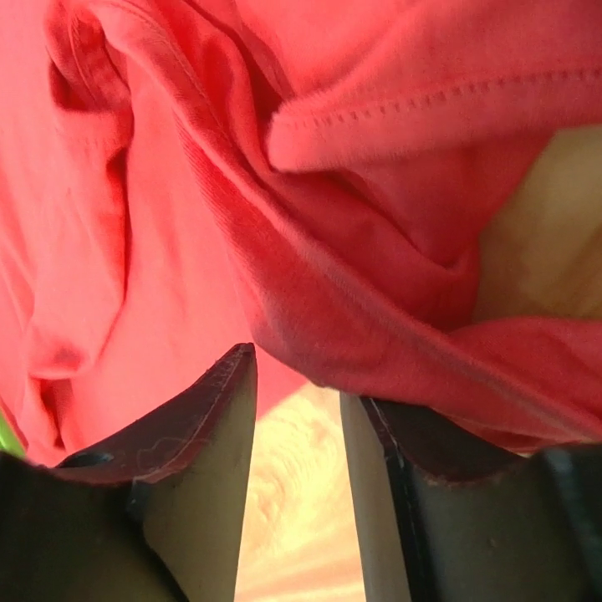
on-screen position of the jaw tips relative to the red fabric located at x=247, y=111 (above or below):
Below.
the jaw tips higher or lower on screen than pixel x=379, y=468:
Higher.
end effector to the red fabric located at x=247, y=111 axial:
3 cm.
